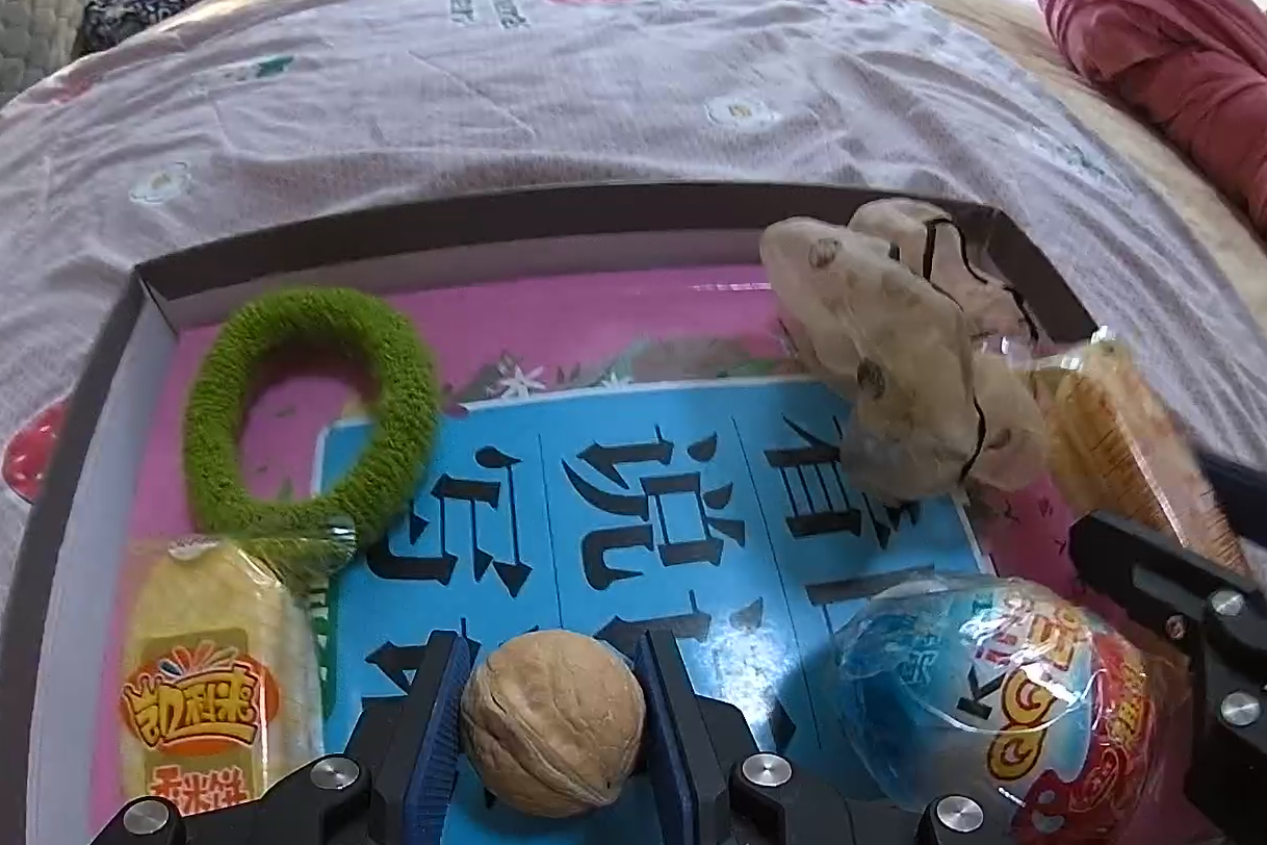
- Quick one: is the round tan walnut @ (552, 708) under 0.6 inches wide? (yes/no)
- No.
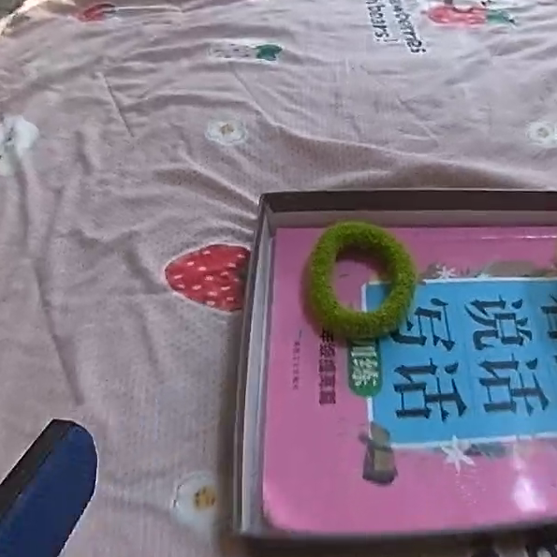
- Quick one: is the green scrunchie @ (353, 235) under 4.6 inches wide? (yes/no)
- Yes.
